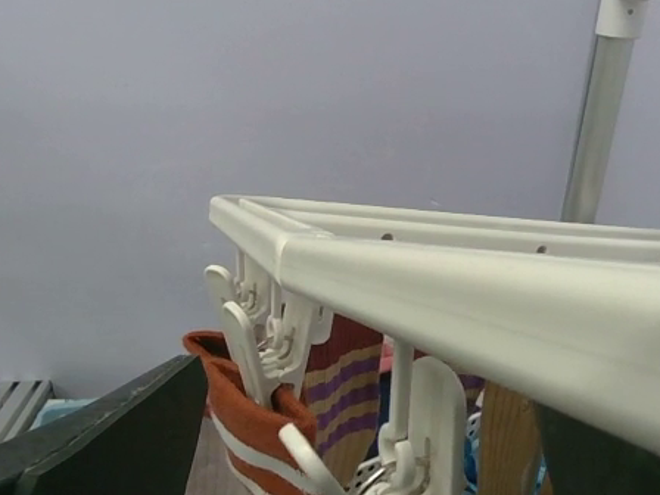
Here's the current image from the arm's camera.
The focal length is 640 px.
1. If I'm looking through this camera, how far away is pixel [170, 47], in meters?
0.777
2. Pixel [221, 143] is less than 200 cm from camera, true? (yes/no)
yes
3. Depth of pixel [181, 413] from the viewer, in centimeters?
13.3
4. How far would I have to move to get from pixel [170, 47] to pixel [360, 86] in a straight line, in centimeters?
22.9
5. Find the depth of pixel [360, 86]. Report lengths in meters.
0.795
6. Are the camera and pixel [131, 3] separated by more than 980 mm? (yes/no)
no
